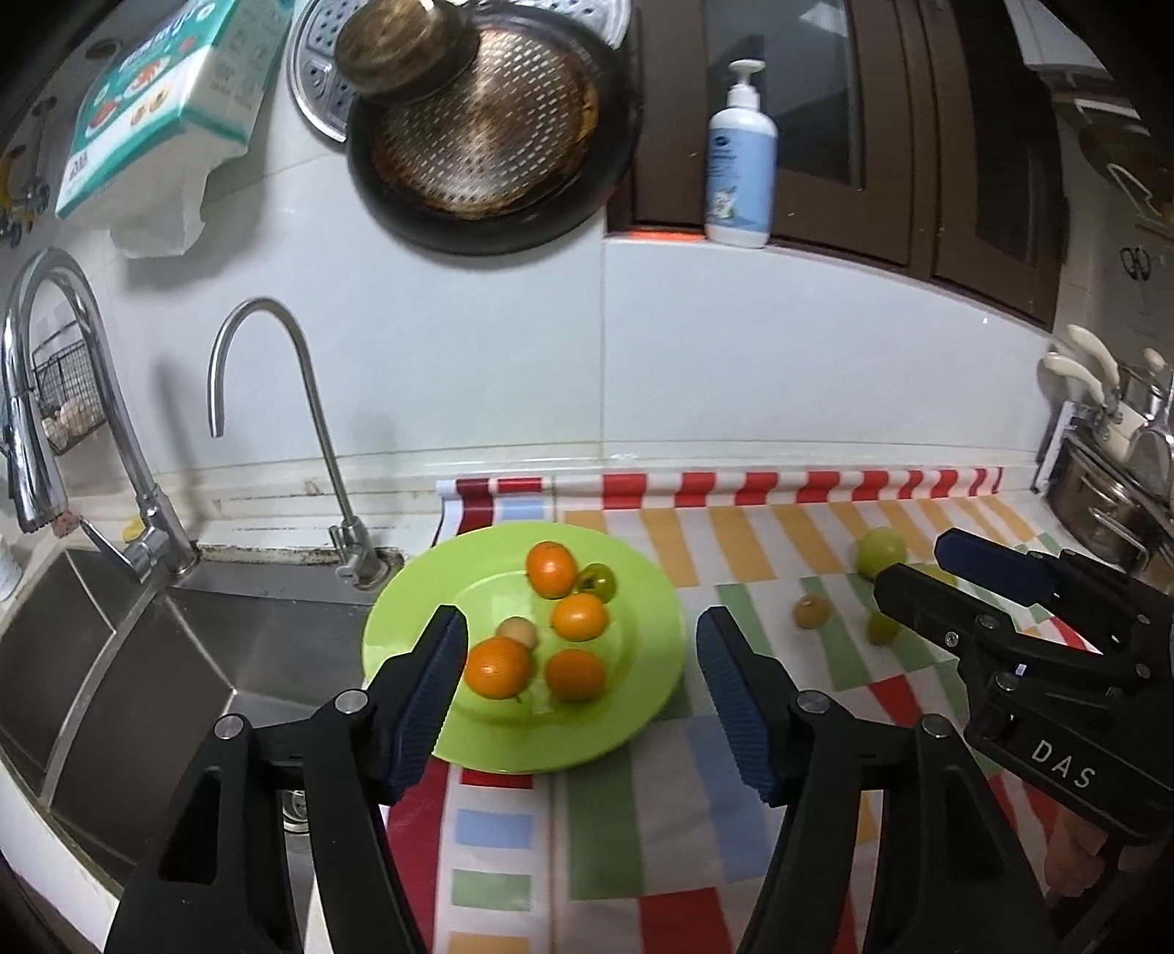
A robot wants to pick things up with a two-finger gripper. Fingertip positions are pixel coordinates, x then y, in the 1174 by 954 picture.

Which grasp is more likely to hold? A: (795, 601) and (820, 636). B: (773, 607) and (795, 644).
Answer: A

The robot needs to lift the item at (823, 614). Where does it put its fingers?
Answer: [[785, 641], [829, 597]]

